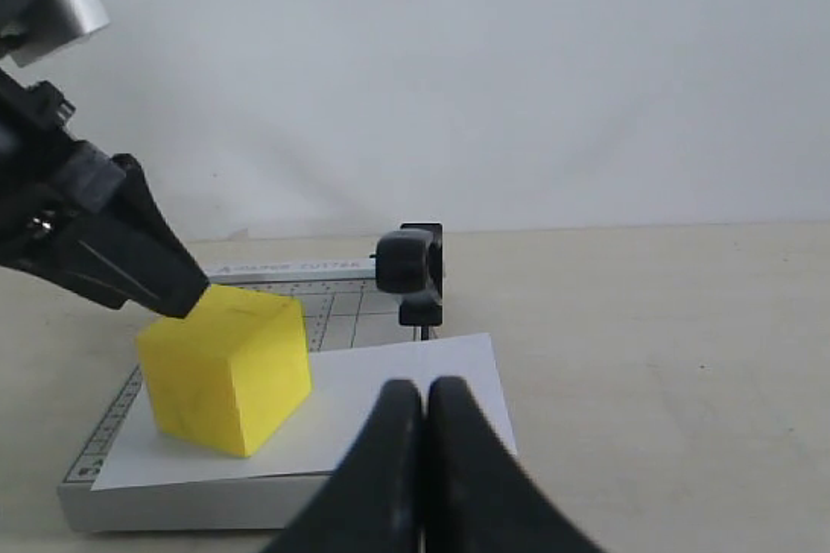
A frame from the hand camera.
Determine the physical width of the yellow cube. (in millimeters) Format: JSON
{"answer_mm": 85}
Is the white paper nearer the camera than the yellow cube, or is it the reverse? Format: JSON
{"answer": "yellow cube"}
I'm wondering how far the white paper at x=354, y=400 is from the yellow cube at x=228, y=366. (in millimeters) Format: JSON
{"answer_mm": 86}
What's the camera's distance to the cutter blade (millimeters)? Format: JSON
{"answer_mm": 254}
